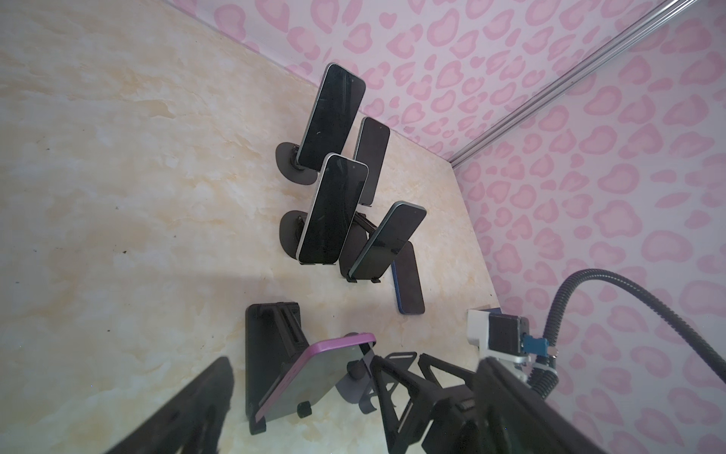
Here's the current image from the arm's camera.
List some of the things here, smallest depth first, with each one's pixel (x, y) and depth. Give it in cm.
- pink smartphone: [322, 364]; 21.6 cm
- black phone stand: [275, 338]; 30.6 cm
- black smartphone: [341, 180]; 33.5 cm
- black smartphone: [403, 218]; 36.8 cm
- black smartphone: [340, 92]; 37.5 cm
- black phone stand: [291, 225]; 40.4 cm
- black phone stand: [286, 152]; 45.7 cm
- black smartphone: [371, 148]; 47.3 cm
- black smartphone: [408, 291]; 50.5 cm

